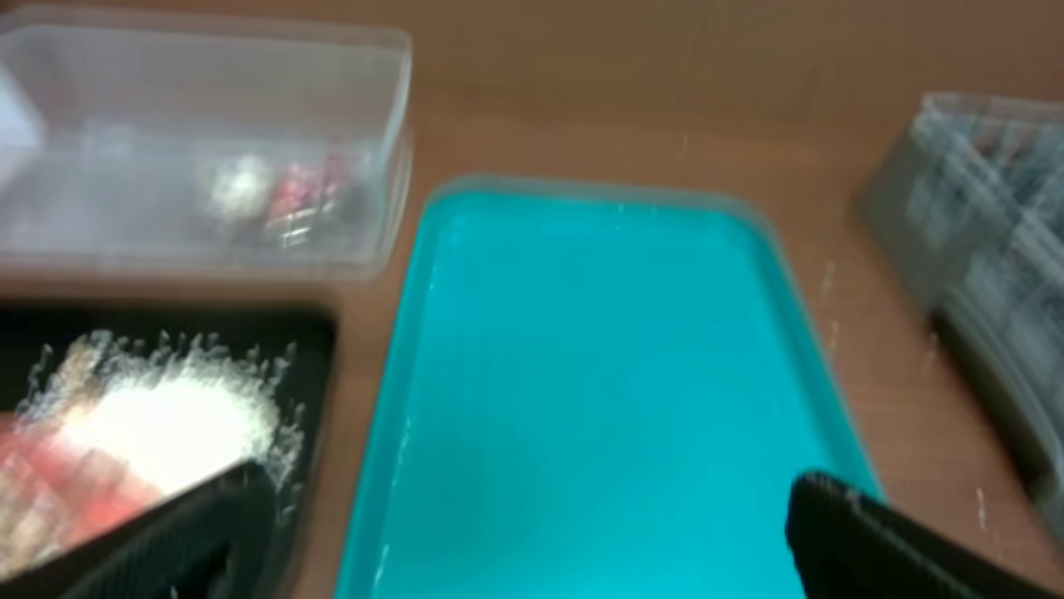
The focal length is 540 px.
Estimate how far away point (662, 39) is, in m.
0.565
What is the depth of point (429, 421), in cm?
33.9
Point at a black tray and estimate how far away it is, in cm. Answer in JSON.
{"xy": [42, 323], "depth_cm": 35.3}
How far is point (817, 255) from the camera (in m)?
0.483
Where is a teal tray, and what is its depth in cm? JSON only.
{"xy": [610, 410], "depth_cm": 35.7}
